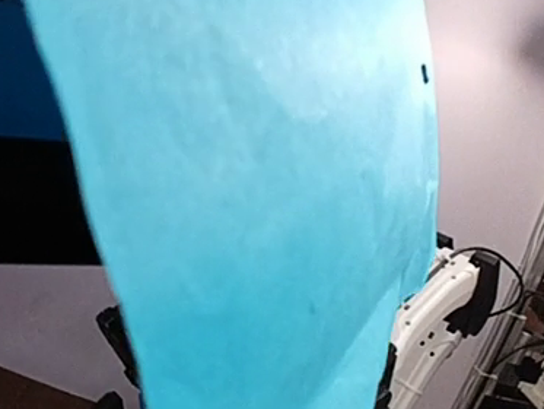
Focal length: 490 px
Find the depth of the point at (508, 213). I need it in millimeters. around 729 mm
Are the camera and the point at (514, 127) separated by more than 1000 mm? no
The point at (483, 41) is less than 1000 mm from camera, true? yes
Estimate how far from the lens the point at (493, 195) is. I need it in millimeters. around 725 mm
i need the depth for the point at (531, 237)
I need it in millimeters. around 734 mm
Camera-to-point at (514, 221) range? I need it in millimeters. around 731 mm
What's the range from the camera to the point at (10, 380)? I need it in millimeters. around 659 mm
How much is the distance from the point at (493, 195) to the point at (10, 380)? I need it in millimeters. around 817 mm
